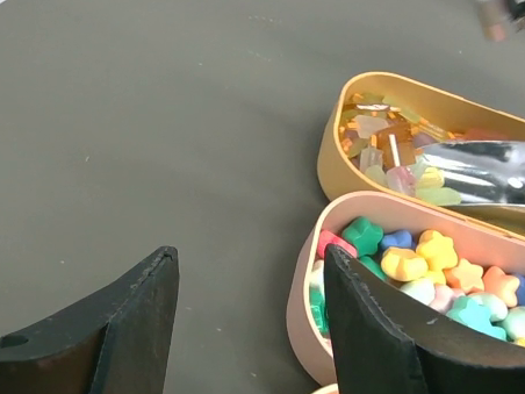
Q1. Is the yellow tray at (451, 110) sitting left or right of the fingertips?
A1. I'd say right.

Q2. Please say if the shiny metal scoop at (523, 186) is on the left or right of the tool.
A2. Right for the shiny metal scoop at (523, 186).

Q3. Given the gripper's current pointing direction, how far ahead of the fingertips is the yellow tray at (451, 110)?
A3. I'd say 16.5 cm.

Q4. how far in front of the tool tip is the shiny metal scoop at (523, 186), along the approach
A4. The shiny metal scoop at (523, 186) is 9.4 cm ahead.

